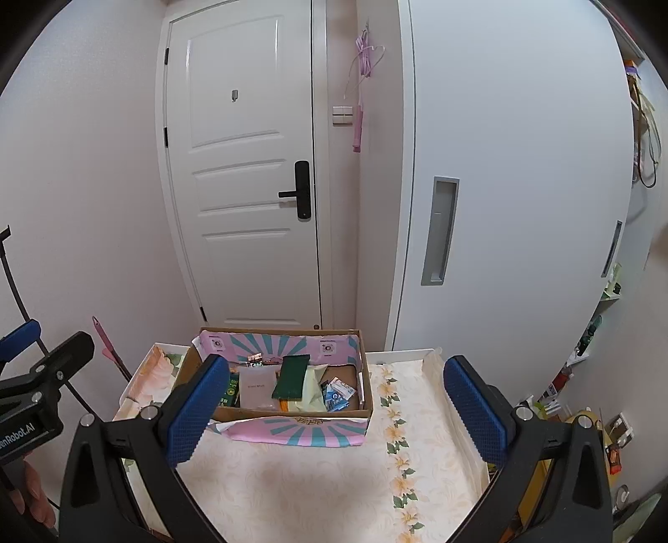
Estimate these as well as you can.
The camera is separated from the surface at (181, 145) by 94.8cm.
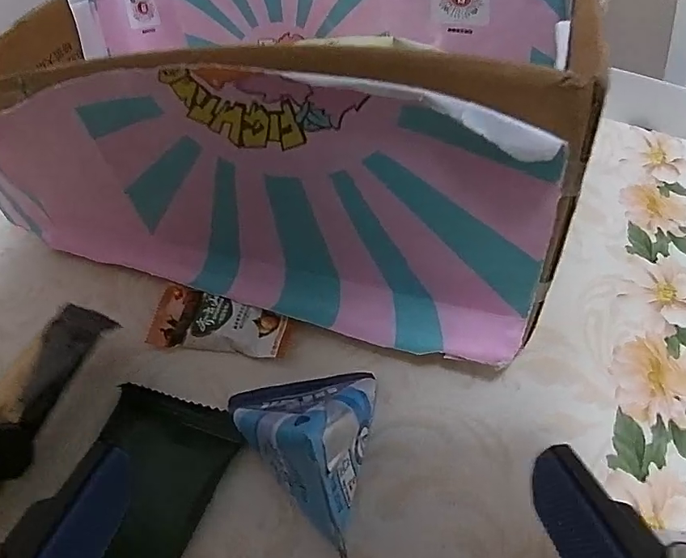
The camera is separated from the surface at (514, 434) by 14.0cm.
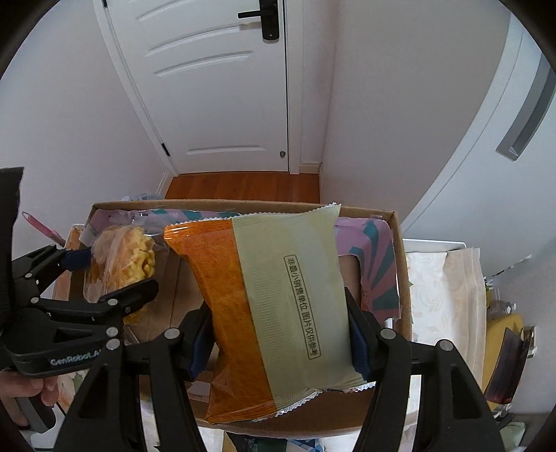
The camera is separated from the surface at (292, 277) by 8.4cm.
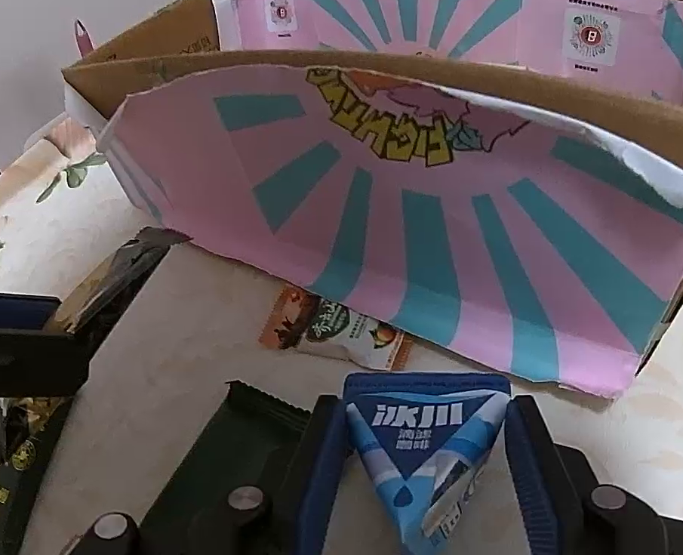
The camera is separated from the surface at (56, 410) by 16.6cm.
